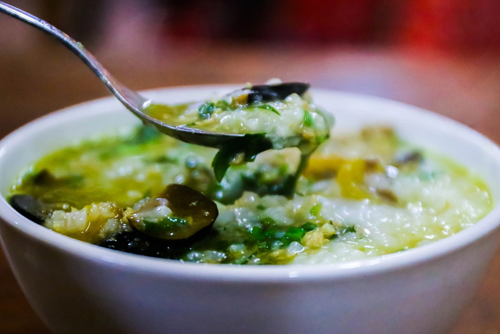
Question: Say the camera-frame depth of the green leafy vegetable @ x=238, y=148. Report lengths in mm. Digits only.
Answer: 196

